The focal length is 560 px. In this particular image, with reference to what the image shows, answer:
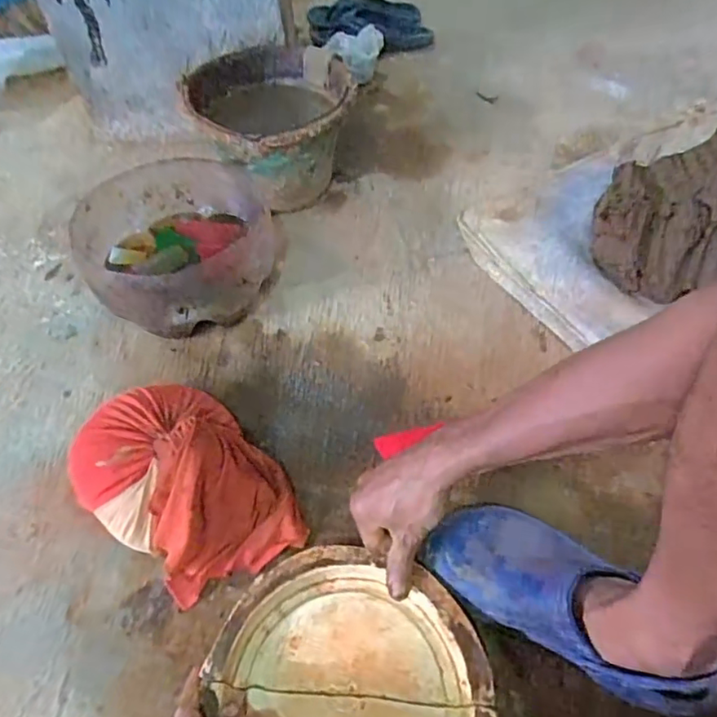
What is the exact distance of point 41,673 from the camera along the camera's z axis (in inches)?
19.91

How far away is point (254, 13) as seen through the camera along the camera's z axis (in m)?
0.877

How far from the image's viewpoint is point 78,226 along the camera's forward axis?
0.752 meters

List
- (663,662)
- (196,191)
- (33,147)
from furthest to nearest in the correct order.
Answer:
1. (33,147)
2. (196,191)
3. (663,662)

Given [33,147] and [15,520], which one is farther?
[33,147]

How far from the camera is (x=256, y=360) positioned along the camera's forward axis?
28.62 inches

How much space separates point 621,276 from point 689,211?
11.1 centimetres

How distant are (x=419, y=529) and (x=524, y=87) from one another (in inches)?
38.56

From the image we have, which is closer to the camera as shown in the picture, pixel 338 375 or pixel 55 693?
pixel 55 693

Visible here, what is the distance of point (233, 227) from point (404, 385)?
366 mm

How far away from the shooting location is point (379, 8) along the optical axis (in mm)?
1294

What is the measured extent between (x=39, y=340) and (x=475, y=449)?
0.611 metres

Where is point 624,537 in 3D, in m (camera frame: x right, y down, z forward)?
(0.281, 0.190, 0.584)

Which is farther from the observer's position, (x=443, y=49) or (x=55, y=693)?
(x=443, y=49)

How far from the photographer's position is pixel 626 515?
0.592m

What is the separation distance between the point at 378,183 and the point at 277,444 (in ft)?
1.611

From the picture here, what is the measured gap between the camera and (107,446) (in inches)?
22.00

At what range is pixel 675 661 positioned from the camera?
39.9cm

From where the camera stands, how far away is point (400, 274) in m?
0.815

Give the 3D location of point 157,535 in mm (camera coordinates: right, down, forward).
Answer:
(-191, 168, 527)

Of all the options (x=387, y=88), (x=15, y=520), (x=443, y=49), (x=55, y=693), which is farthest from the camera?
(x=443, y=49)

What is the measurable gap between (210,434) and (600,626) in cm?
38.8

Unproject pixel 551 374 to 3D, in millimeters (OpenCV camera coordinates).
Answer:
(146, 12, 420)
